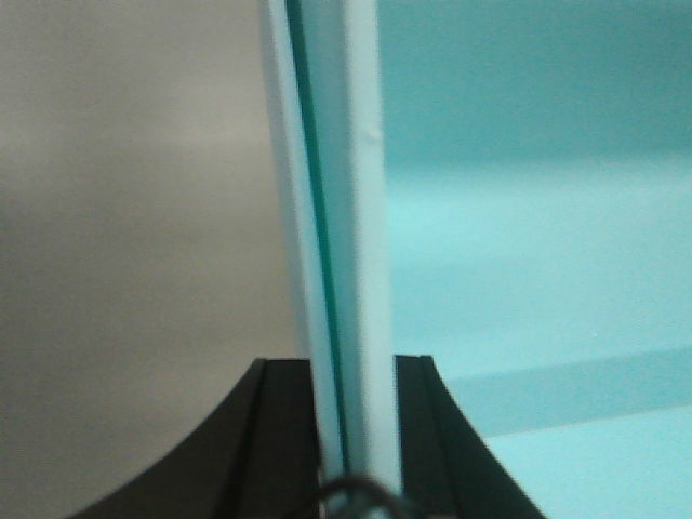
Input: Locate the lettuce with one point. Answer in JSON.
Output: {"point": null}
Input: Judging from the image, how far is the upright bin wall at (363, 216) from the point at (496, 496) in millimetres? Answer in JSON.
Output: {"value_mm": 41}
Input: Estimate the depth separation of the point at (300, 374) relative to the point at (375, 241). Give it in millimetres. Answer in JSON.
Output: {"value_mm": 23}
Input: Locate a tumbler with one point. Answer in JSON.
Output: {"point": null}
